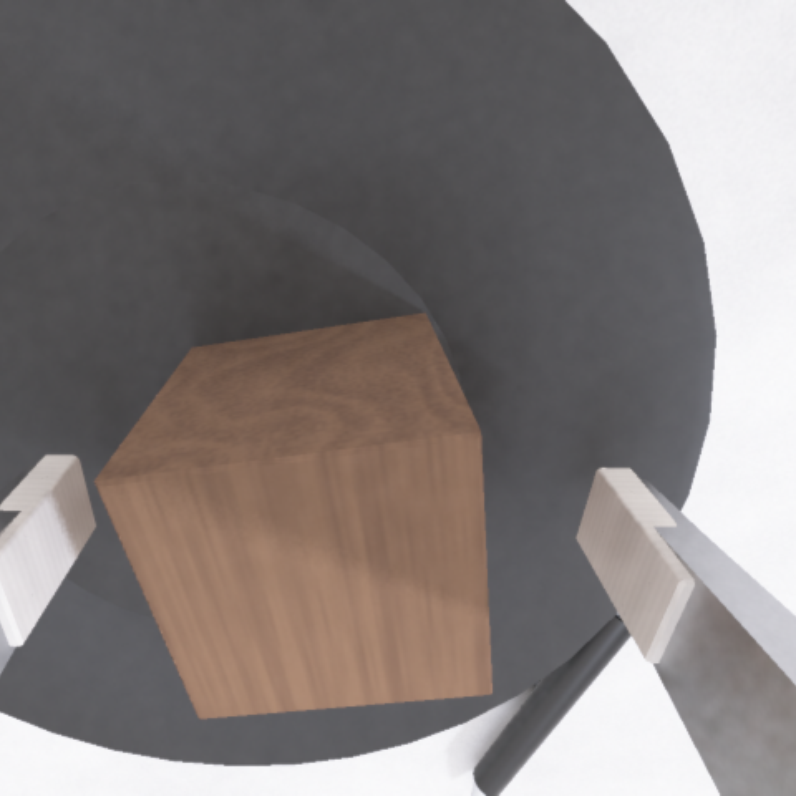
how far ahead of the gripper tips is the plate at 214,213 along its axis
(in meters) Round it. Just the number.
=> 0.02
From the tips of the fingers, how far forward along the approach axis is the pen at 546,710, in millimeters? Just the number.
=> 13
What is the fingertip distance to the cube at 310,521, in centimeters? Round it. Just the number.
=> 3
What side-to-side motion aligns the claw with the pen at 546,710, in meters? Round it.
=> right by 0.06
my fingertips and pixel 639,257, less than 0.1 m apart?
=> Yes.
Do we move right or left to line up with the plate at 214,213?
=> left
